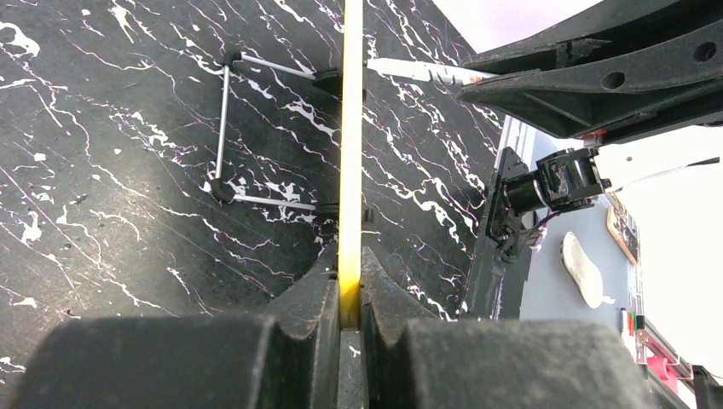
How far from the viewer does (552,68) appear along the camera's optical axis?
0.214 meters

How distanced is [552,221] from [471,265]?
11.21 inches

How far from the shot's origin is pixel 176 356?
31 mm

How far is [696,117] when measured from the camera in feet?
0.579

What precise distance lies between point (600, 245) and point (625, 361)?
3.072 feet

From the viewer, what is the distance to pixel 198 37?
0.357 m

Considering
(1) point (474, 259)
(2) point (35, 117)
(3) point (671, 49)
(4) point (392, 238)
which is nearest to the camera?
(3) point (671, 49)

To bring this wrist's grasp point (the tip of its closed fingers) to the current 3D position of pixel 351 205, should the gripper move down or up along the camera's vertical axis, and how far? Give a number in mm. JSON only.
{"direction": "up", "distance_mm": 18}

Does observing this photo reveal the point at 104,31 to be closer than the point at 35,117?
No

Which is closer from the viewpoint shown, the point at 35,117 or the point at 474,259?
the point at 35,117

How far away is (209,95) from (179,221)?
4.96 inches

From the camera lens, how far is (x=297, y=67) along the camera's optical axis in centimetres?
42.3

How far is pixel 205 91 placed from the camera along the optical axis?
34.6 centimetres

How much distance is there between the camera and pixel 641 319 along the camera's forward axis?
2.680 feet

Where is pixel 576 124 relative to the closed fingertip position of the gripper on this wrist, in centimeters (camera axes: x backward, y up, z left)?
(-7.3, 6.9, -13.8)

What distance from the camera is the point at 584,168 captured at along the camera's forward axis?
49.6 centimetres

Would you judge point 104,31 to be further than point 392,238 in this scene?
No

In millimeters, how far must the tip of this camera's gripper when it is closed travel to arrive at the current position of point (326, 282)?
51

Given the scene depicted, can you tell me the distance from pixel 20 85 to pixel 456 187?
487 mm

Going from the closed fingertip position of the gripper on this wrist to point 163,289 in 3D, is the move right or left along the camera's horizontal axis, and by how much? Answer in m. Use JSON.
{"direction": "left", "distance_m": 0.146}

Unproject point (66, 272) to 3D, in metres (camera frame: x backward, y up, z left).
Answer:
(-0.251, -0.044, 0.199)

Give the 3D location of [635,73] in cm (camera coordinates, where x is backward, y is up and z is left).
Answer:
(-16.9, 6.3, -13.1)

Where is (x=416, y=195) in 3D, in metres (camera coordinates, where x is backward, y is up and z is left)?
(-0.489, 0.017, -0.081)

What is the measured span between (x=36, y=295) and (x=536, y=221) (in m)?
0.663

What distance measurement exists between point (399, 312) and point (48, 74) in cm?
33.5

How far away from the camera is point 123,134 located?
0.295 meters

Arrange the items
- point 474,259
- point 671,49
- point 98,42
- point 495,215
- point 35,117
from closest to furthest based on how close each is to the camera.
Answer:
point 671,49 → point 35,117 → point 98,42 → point 474,259 → point 495,215
